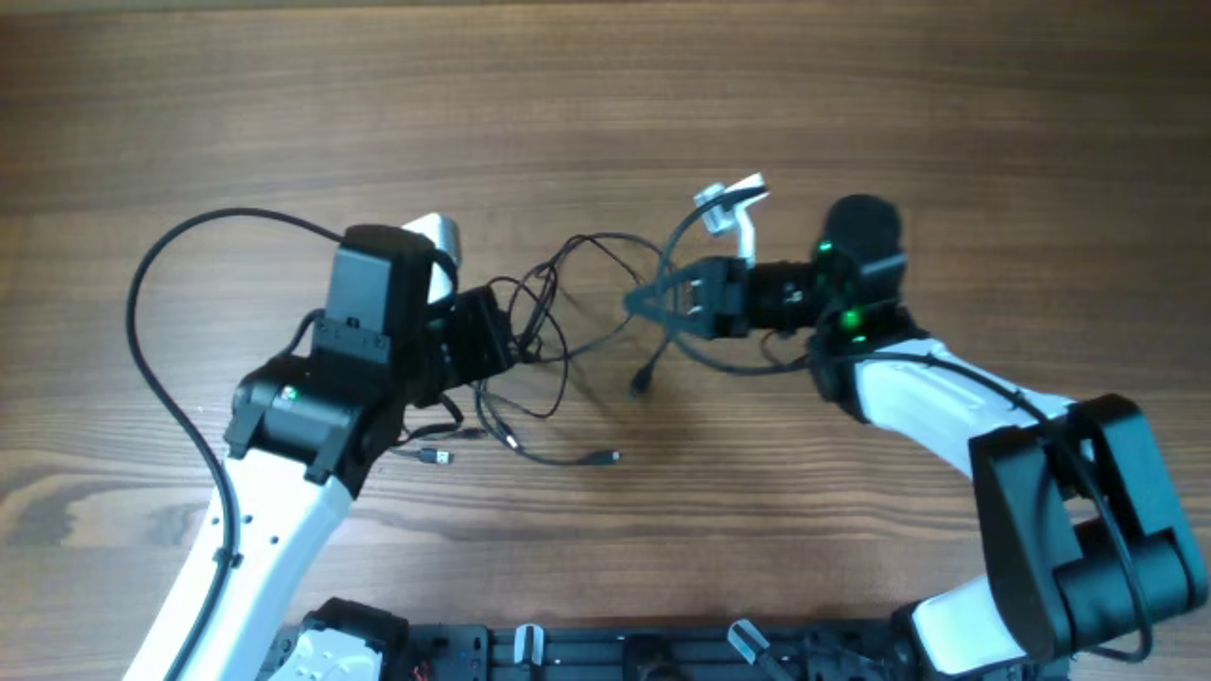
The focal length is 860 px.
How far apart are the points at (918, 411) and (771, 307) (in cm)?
16.2
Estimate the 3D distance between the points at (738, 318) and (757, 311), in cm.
3.1
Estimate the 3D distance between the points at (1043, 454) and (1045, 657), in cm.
10.7
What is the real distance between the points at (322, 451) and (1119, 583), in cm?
42.6
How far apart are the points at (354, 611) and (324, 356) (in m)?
0.270
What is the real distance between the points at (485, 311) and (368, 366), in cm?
12.1
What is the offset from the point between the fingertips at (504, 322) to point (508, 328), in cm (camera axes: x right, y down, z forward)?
0.4, 0.5, -0.9
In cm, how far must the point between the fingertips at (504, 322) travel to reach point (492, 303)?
10.3
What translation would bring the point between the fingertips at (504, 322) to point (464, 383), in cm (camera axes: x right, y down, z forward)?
-2.0, 4.8, -9.0
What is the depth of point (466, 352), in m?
0.638
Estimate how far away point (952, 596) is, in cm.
61.5
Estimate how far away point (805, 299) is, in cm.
70.6
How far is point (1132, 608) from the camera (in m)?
0.445
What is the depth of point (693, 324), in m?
0.691
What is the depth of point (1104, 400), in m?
0.481
